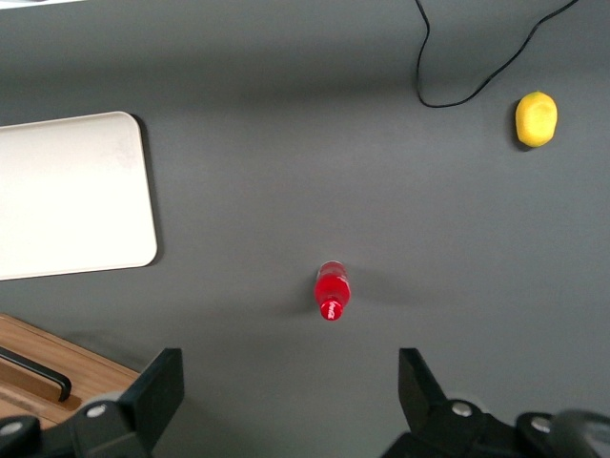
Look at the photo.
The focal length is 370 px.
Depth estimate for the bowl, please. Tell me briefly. I can't tell, because I don't see any bowl.
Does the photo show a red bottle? yes
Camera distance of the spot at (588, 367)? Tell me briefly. 62.5 centimetres, roughly.
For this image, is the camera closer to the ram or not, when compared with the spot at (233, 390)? I don't see any ram in this image.
